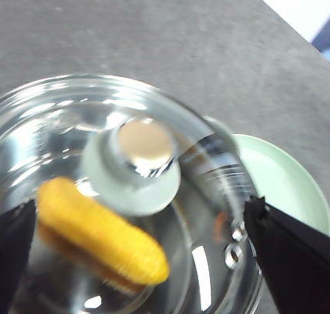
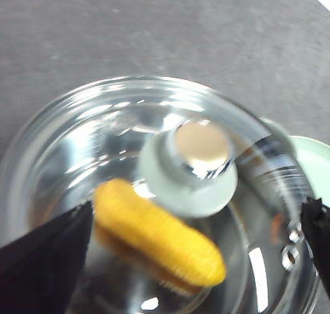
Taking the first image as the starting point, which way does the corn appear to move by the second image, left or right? right
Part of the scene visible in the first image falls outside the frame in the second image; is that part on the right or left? right
